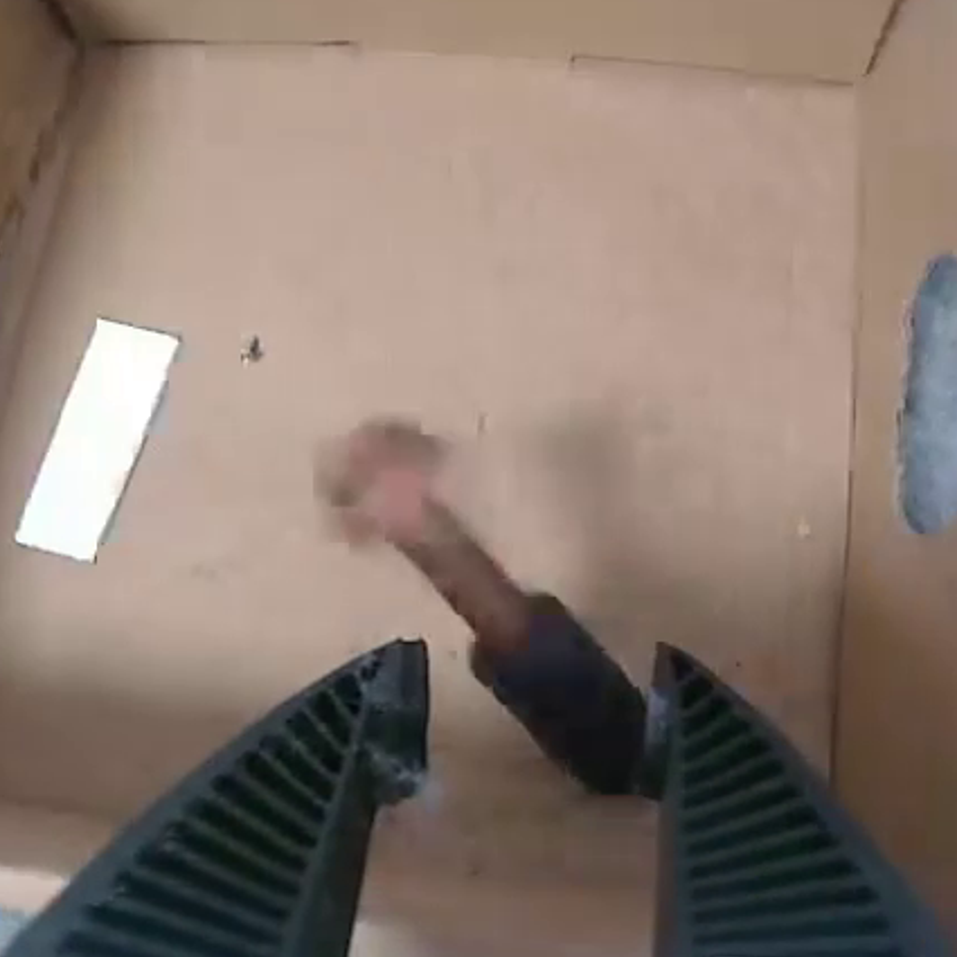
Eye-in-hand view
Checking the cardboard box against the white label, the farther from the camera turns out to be the white label.
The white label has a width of 2 centimetres.
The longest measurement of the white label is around 5 centimetres.
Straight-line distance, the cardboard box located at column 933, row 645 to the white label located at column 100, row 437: 16 centimetres.
